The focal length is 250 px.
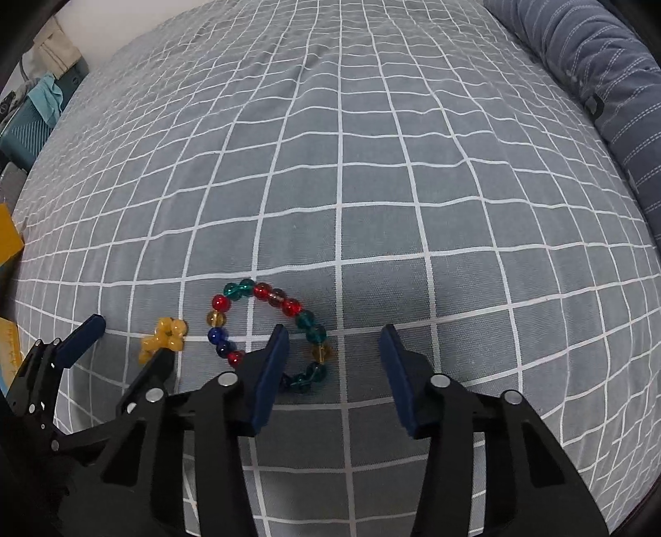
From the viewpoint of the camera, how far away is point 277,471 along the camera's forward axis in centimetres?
9.9

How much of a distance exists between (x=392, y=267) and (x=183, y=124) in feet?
0.865

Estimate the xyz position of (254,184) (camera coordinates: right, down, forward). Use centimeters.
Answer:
(-5.8, -5.9, 16.4)

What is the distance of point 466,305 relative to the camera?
4.96 inches

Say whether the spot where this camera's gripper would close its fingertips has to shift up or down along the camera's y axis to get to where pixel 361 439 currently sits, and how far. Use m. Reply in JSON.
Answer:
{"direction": "down", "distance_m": 0.047}

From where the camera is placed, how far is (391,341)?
0.097 meters

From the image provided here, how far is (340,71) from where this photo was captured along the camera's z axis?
0.226m

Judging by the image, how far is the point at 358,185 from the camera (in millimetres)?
159

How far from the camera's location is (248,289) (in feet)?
0.433

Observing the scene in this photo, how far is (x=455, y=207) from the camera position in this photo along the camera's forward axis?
15.0 cm

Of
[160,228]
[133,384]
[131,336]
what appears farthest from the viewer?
[160,228]

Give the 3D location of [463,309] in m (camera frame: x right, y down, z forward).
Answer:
(0.068, 0.022, 0.125)

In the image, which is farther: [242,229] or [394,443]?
[242,229]

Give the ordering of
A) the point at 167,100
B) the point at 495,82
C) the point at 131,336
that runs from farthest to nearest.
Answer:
1. the point at 167,100
2. the point at 495,82
3. the point at 131,336

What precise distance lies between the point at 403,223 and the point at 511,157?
133mm

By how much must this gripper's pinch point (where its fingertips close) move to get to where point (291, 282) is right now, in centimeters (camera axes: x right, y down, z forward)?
(-2.6, -2.9, 0.6)

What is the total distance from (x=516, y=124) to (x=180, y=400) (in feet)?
1.095

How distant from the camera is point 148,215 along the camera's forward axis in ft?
0.536

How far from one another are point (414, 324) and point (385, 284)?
2.6 cm

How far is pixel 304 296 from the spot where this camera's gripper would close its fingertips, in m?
0.029

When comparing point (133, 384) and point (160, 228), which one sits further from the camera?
point (160, 228)

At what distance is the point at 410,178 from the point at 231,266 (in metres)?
0.129

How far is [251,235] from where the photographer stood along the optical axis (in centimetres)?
14.9

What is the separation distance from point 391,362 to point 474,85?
0.317 meters

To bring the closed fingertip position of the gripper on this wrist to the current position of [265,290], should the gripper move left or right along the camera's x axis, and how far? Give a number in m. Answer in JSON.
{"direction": "left", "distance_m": 0.039}

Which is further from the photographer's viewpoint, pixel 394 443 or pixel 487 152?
pixel 487 152

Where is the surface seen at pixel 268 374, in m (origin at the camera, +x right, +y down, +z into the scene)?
(-0.024, 0.037, 0.082)
